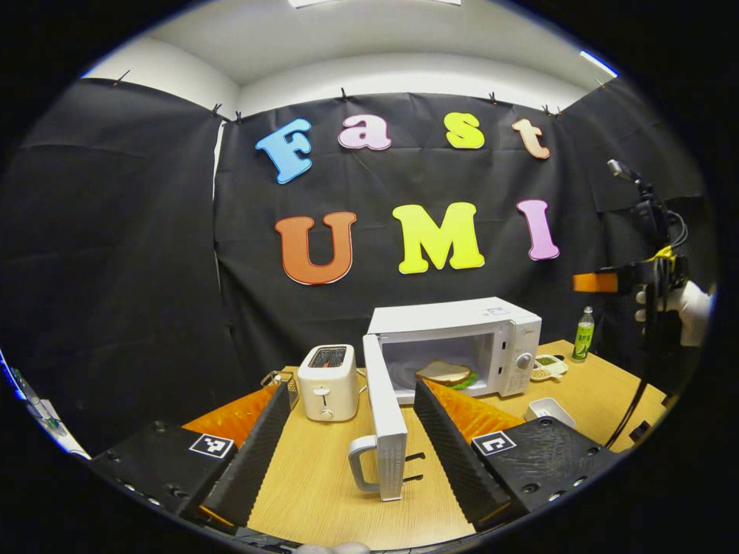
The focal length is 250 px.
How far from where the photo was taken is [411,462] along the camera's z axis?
1.041 feet

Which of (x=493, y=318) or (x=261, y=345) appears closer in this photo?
(x=493, y=318)

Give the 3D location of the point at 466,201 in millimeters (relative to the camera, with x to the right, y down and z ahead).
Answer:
(385, -336, 881)

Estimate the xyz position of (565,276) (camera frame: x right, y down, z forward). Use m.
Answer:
(0.855, -0.006, 0.822)

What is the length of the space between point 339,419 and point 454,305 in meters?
0.45

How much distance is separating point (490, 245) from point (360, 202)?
0.54m

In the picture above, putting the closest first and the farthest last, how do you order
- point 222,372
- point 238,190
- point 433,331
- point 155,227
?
point 433,331 → point 155,227 → point 222,372 → point 238,190

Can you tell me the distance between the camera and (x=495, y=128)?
0.84 metres

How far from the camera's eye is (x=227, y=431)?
0.238 ft

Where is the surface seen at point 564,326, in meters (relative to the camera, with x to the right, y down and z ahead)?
(0.881, 0.245, 0.827)

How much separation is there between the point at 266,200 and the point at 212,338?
0.62 m

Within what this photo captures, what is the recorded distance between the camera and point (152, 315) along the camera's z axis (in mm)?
510

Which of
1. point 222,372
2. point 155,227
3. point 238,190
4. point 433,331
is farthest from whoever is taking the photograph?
point 238,190

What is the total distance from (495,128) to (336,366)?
1260mm

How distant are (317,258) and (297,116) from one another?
2.442ft

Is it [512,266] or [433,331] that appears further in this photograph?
[512,266]

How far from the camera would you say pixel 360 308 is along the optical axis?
870 mm

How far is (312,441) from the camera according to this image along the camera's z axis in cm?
39.4

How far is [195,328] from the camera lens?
0.66 metres

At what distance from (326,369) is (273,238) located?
59.3 centimetres

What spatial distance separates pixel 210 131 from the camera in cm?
70.7

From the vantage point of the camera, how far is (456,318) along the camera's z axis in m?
0.53
